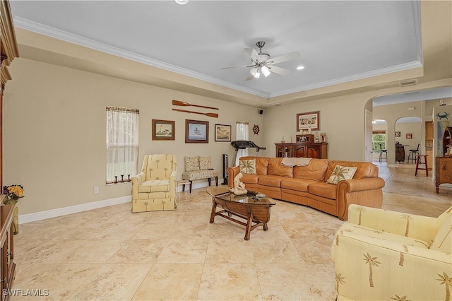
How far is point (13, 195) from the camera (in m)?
2.732
